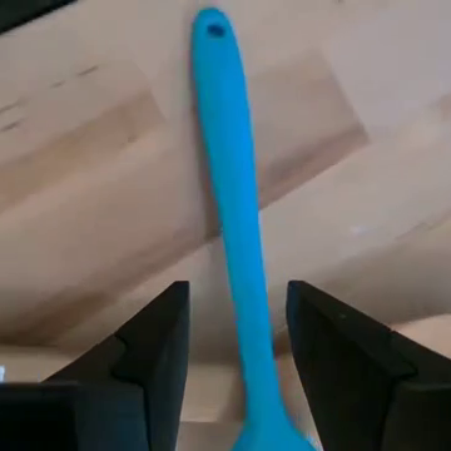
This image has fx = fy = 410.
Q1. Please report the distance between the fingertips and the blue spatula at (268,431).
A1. About 5 centimetres from the blue spatula at (268,431).

